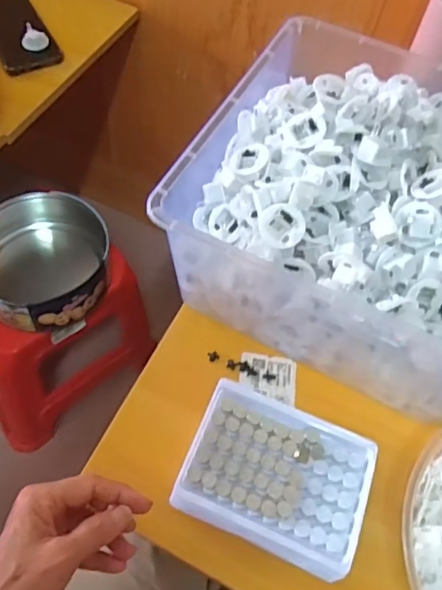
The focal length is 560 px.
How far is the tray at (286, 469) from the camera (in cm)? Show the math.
Edge pixels: (190, 444), (364, 518)
Real span ≈ 14.4 cm
Span in the image = √((364 − 190)² + (518 − 444)²) = 189 px
Depth = focal length × real span ÷ span in the image = 560 × 14.4 ÷ 189 = 42.7 cm
